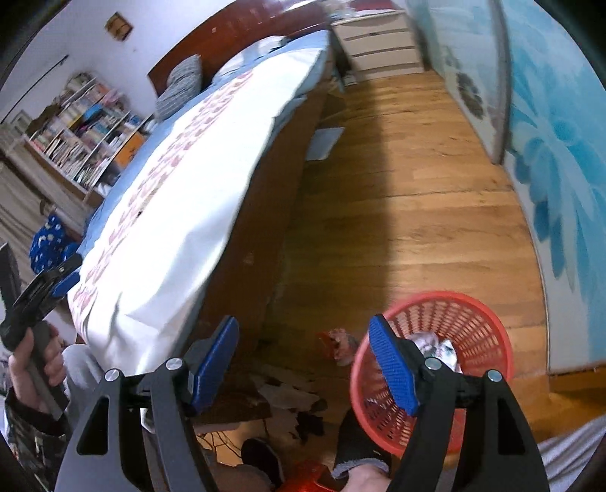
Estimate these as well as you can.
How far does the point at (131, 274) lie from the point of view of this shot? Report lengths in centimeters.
It's about 23.6 cm away.
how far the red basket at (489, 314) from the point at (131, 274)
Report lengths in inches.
The distance is about 20.1 in.
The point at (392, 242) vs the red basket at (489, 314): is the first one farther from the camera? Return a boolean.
true
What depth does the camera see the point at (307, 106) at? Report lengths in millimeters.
Its depth is about 545 mm.
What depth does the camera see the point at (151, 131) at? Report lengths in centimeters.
About 190.6 cm.
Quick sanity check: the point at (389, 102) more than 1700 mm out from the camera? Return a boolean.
false
